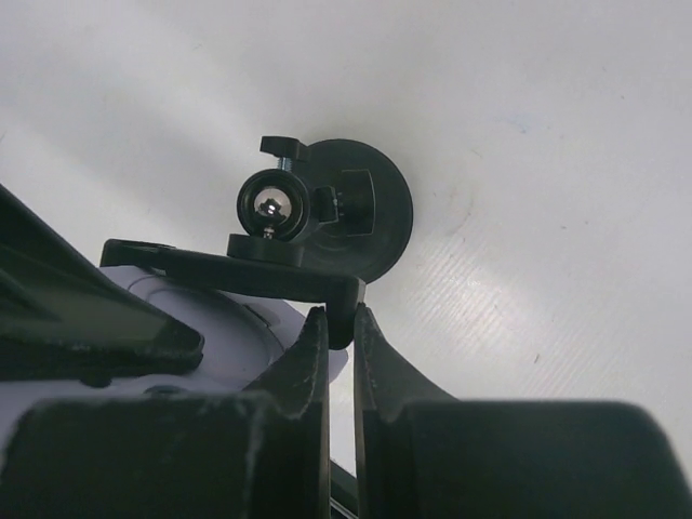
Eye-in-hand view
How far does the camera sit from the spot at pixel x=389, y=91? -> roughly 322 millimeters
If I'm looking through this camera, how far away is the spot at pixel x=224, y=266? -> roughly 141 millimeters
camera to the spot at pixel x=457, y=108 distance pls -> roughly 317 millimeters
From this vantage point, how far off is the spot at pixel x=652, y=306? -> roughly 311 millimeters
500 millimeters — is the spot at pixel x=111, y=79 closer than that to the camera? Return a boolean. -> true
